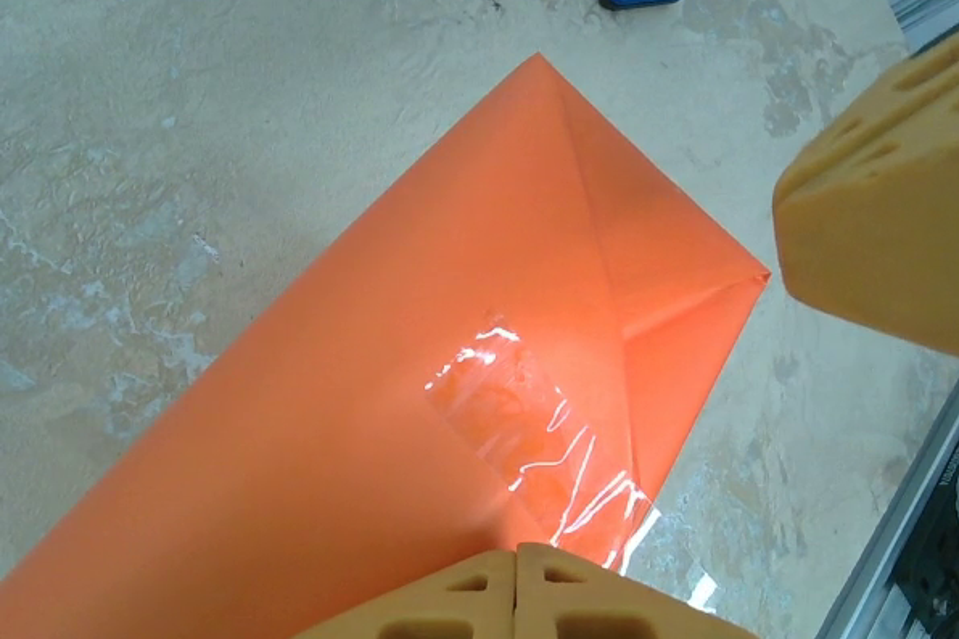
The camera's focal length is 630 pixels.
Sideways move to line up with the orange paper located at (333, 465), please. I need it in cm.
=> Left by 2.4cm
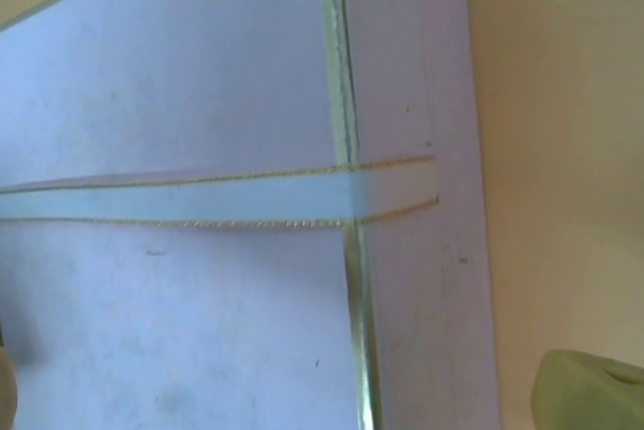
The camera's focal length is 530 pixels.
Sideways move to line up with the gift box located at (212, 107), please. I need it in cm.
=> Left by 1.2cm
